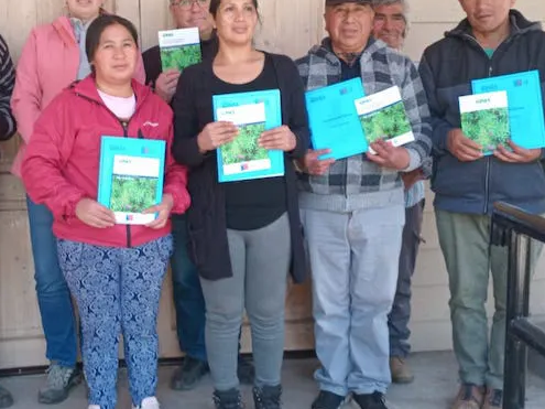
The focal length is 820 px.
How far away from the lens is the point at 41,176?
2.91 metres

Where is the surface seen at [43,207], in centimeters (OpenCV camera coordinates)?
(-98, 1, 347)

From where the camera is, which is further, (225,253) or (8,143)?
(8,143)

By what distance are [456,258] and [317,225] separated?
0.60 meters

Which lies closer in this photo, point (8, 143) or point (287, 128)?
point (287, 128)

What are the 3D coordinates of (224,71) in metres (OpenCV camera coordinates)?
(-0.18, -0.49, 3.03)

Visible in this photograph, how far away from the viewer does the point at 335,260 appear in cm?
326

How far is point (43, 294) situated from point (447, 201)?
1773 millimetres

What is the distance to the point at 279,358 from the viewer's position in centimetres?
328

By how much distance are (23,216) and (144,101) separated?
1141mm

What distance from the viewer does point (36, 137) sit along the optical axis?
117 inches

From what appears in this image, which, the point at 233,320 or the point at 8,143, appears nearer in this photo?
the point at 233,320

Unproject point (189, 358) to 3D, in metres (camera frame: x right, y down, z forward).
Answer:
(-0.38, 0.71, 3.80)

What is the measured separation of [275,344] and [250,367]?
0.65 meters

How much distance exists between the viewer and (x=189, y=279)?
12.3ft

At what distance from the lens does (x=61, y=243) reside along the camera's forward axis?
3043mm

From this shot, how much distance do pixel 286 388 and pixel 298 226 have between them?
0.97m

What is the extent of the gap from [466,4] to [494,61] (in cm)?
25

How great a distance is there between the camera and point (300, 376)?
12.9 ft

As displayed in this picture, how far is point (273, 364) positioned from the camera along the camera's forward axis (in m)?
3.28

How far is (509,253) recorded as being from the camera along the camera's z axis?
2111 mm
